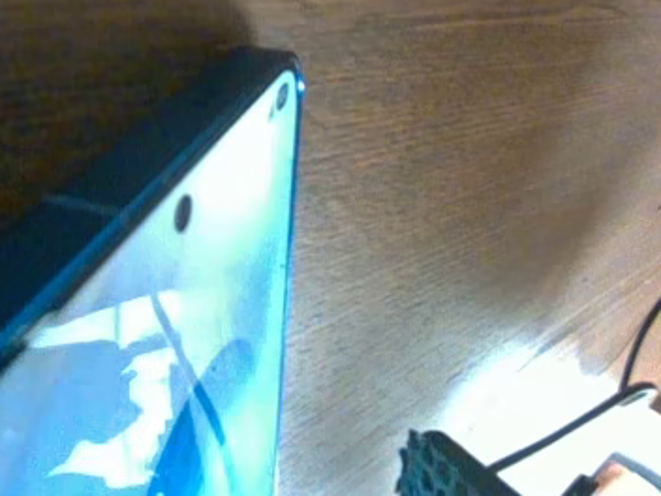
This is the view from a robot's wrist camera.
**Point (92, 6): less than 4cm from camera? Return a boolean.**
False

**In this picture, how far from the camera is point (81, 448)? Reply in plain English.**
The distance between the lens and point (81, 448) is 6.8cm.

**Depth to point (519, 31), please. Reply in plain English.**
The distance between the camera and point (519, 31) comes out to 13.4cm.

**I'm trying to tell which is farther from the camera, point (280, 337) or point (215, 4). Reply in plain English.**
Seen from the camera, of point (280, 337) and point (215, 4) the further one is point (280, 337).

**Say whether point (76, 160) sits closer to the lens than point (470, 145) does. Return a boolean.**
True

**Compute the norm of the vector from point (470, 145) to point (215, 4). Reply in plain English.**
distance from point (470, 145) to point (215, 4) is roughly 8.2cm

